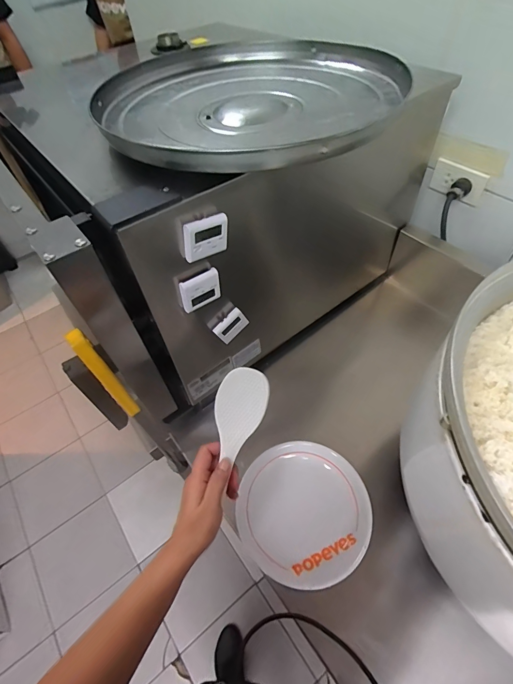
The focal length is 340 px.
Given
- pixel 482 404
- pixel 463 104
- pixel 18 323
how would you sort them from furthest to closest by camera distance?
pixel 18 323
pixel 463 104
pixel 482 404

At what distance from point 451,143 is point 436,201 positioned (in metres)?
0.124

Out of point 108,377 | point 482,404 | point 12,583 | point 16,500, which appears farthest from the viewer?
point 16,500

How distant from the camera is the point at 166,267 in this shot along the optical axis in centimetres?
71.1

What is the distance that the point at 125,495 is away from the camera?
132.8 cm

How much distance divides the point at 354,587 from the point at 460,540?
0.476 m

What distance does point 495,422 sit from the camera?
1.131 feet

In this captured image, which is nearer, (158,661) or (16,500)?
(158,661)

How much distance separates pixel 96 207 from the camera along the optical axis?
402 mm

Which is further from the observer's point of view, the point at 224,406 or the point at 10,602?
the point at 10,602

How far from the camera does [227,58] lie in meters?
0.659

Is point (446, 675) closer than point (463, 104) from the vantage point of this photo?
Yes

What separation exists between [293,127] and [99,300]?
0.443 metres

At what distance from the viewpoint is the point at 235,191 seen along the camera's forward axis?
2.924 feet

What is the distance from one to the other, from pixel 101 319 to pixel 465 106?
965 millimetres

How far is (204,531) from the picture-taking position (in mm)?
382

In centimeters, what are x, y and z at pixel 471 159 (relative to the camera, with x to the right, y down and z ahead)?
(45.4, -38.7, 72.9)

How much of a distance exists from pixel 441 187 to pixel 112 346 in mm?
856

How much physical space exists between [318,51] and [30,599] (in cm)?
169.3

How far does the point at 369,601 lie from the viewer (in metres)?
0.790

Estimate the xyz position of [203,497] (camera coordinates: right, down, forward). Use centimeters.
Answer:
(-5.9, 17.3, 38.5)

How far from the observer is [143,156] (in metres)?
0.441

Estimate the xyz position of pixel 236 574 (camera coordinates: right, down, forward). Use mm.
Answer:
(-65, 775, 1145)
